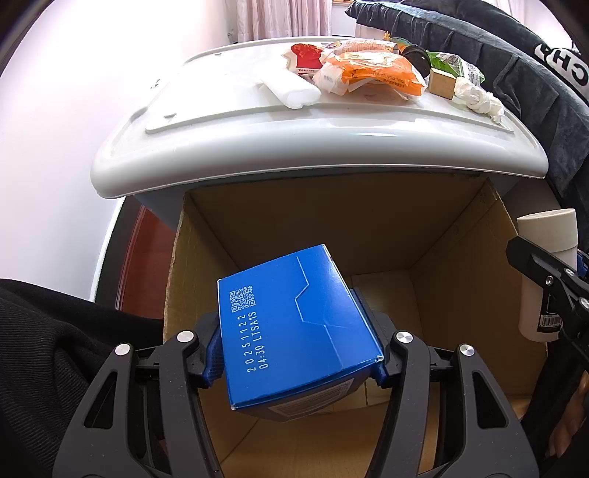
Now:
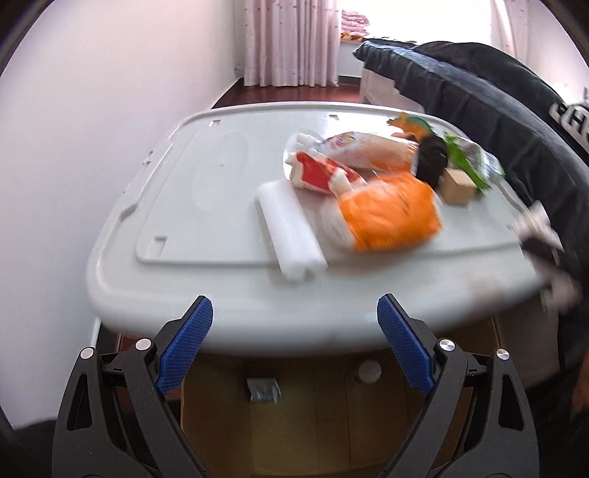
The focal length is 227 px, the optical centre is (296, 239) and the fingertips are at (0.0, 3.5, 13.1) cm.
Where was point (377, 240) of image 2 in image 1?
[361, 72]
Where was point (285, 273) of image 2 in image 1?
[285, 100]
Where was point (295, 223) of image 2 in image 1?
[292, 77]
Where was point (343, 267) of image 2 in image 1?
[336, 108]
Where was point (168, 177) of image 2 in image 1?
[176, 88]
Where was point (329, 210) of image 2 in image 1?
[320, 70]
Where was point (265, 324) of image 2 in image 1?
[266, 135]
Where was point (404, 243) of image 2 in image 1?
[386, 81]
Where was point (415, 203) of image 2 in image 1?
[395, 59]
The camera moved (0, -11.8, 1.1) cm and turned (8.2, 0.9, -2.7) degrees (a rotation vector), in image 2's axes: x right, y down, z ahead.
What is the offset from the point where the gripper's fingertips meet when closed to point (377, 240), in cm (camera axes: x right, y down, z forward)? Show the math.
In image 1: (361, 72)
Lens distortion: too large to triangulate
Estimated depth ≈ 15.9 cm
Right of the camera ≈ 6.0 cm
Down from the camera ≈ 0.0 cm
Offset = (right, down, depth) - fingertips = (6.0, 0.0, 15.9) - (0.0, 3.5, 13.1) = (6.0, -3.5, 2.8) cm
Would closing now pinch that exact spot? no
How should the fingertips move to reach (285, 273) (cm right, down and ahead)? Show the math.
In image 1: (285, 100)
Lens distortion: too large to triangulate
Estimated depth ≈ 16.9 cm
Right of the camera = (x - centre x) × depth / focal length = (285 - 296) × 16.9 / 227 = -0.8 cm
Down from the camera = (y - centre y) × depth / focal length = (273 - 239) × 16.9 / 227 = 2.5 cm
Offset = (right, down, depth) - fingertips = (-0.8, 2.5, 16.9) - (0.0, 3.5, 13.1) = (-0.8, -1.0, 3.8) cm
Would closing now pinch that exact spot? no
